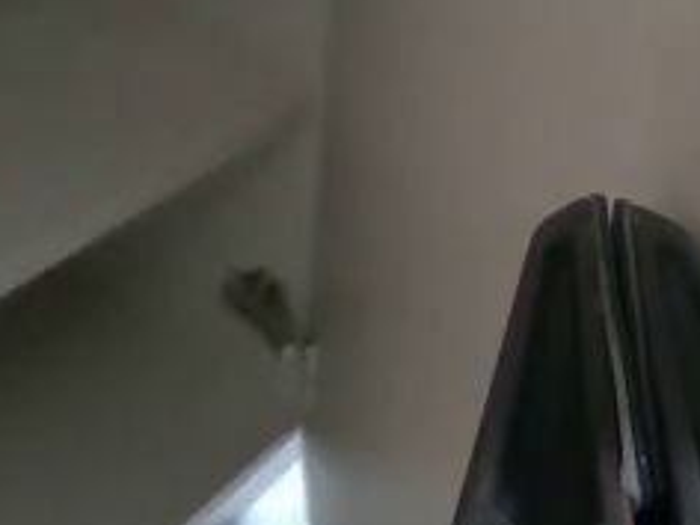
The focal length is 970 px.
The z-distance from the camera to the spot at pixel x=301, y=60 is 20.4 inches.
The z-distance from the camera to the spot at pixel x=215, y=108 is 19.3 inches.
The distance from the camera to the spot at pixel x=182, y=99 is 19.3 inches.
The distance separating the spot at pixel x=176, y=149 and the spot at pixel x=645, y=238 is roughly 14.2 inches.
The spot at pixel x=164, y=143 lies at roughly 18.2 inches from the camera.
